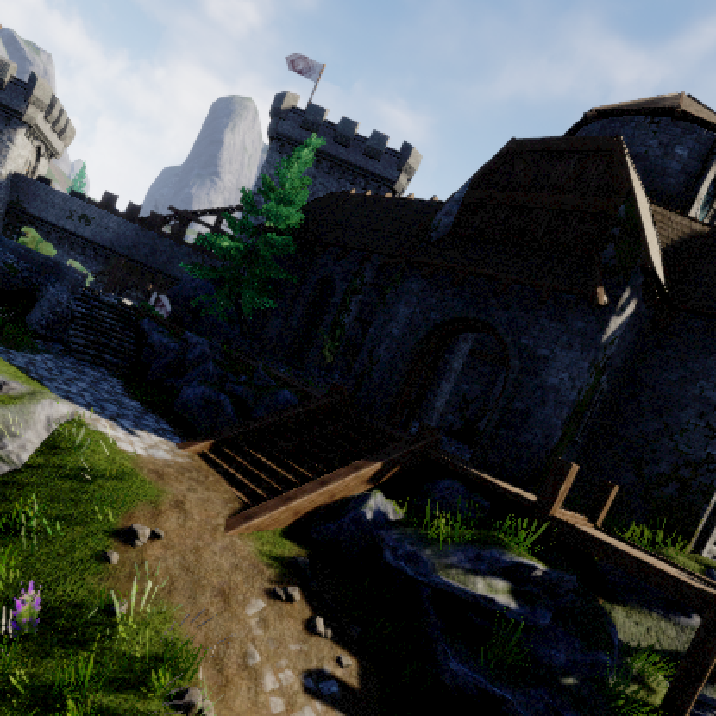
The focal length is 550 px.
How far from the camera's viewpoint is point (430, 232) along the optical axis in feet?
58.5

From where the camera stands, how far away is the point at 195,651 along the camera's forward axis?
6.88m

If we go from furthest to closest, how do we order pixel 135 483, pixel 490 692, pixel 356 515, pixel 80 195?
pixel 80 195, pixel 356 515, pixel 135 483, pixel 490 692

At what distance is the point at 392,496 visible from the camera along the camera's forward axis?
1209cm

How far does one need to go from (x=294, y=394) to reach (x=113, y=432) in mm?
5238

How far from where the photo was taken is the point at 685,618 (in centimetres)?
1181

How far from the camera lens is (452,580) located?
8.96 meters

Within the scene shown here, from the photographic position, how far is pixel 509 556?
935cm

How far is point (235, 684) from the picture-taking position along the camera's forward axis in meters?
6.81

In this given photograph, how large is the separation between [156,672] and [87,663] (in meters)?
0.99

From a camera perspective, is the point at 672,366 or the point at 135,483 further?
the point at 672,366

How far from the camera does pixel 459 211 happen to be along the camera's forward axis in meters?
17.4

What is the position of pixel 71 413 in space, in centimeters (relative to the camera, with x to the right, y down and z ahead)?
(-551, 107, 1000)

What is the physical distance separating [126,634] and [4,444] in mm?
3838

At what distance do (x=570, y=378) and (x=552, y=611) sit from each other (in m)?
6.00

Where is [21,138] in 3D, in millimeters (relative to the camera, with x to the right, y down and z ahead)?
(-25670, -16570, 40878)

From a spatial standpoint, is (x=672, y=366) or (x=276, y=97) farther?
(x=276, y=97)

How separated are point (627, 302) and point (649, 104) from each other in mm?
8777

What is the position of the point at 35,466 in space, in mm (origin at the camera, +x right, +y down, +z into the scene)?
(-5375, 1813, 8539)

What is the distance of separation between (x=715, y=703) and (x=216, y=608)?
968cm

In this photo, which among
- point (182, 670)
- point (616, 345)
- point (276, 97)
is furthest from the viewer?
point (276, 97)

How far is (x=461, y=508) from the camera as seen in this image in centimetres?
1182

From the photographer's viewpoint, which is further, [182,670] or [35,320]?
[35,320]
